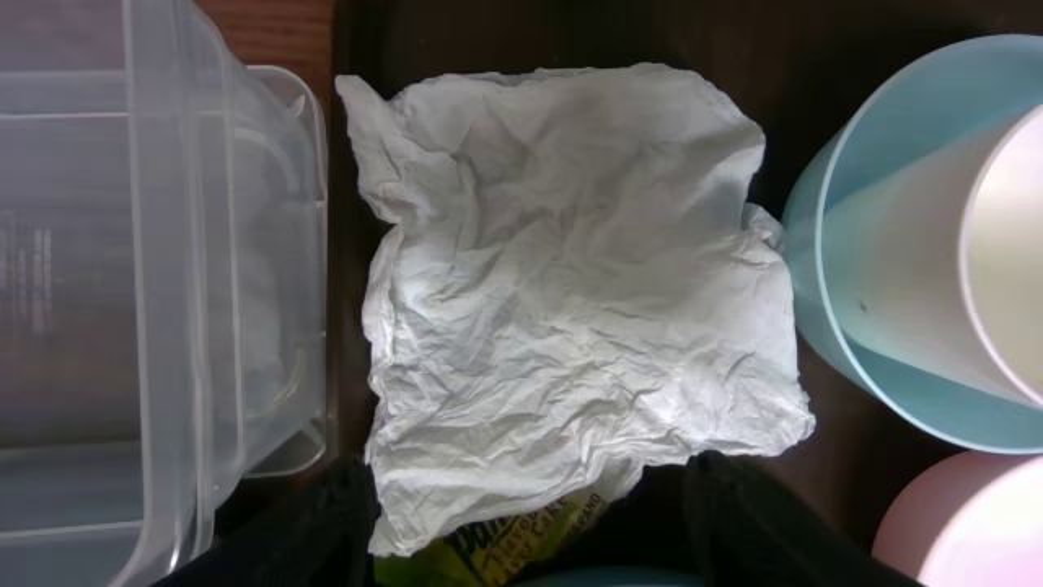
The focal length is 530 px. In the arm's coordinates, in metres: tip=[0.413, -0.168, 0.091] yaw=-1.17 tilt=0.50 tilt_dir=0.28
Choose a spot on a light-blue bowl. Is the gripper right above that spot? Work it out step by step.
Light-blue bowl: pixel (972, 83)
Spot straight below the gripper: (507, 407)
Error right in the picture ≈ 0.142 m
Error up in the picture ≈ 0.103 m
Picture right, in the arm's axes = (cos(yaw), sin(yaw)) = (cos(-1.17), sin(-1.17)) = (0.390, -0.921)
Picture up, in the arm's axes = (-sin(yaw), cos(yaw)) = (0.921, 0.390)
Move = error right × picture right + error up × picture up = 0.142 × (0.390, -0.921) + 0.103 × (0.921, 0.390) = (0.150, -0.091) m
Goal = tip + move = (0.413, -0.168) + (0.150, -0.091) = (0.563, -0.259) m
Length of the move = √(0.150² + (-0.091)²) = 0.175 m
Lined up (within 0.02 m)? 0.175 ≥ 0.02, so no
